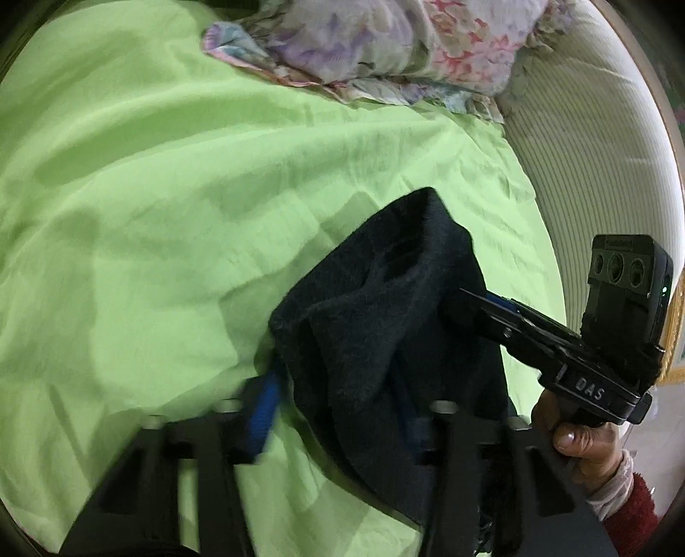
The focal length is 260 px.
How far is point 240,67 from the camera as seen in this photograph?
0.120 m

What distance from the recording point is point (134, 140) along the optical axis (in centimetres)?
9.3

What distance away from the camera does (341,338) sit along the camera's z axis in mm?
101

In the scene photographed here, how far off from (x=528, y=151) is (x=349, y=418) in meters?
0.524

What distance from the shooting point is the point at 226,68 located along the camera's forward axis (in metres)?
0.114

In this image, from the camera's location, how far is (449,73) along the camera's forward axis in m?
0.184

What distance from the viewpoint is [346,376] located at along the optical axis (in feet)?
0.321

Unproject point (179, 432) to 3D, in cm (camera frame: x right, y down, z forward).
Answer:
(-5.0, 4.7, 6.1)

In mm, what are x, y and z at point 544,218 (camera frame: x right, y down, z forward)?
(393, -123, 389)

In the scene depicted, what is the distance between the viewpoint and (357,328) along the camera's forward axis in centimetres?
10.3

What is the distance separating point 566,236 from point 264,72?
540 mm

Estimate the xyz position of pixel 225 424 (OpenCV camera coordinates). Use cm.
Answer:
(-3.6, 4.5, 6.9)

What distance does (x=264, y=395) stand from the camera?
8.8cm

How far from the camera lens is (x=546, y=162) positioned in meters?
0.340
